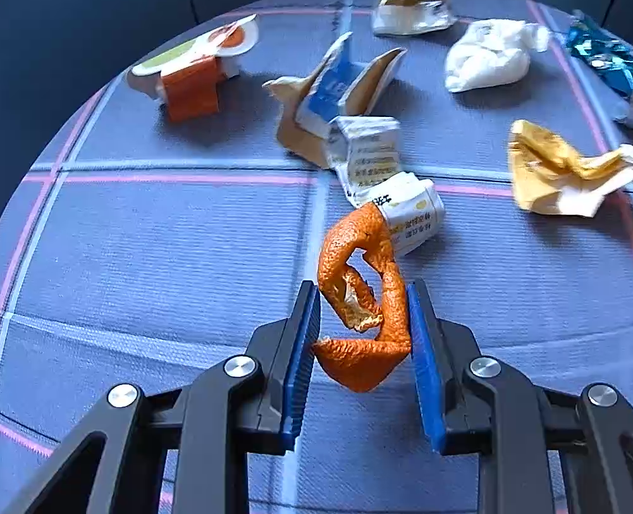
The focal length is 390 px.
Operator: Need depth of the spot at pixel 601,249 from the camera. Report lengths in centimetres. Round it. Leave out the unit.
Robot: 15
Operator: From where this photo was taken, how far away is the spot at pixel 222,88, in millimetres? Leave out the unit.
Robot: 218
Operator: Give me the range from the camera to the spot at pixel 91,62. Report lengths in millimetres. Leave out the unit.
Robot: 327
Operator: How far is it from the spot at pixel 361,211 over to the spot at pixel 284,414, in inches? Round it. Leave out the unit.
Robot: 3
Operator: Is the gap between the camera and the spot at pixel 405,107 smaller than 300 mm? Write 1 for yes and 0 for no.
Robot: 1
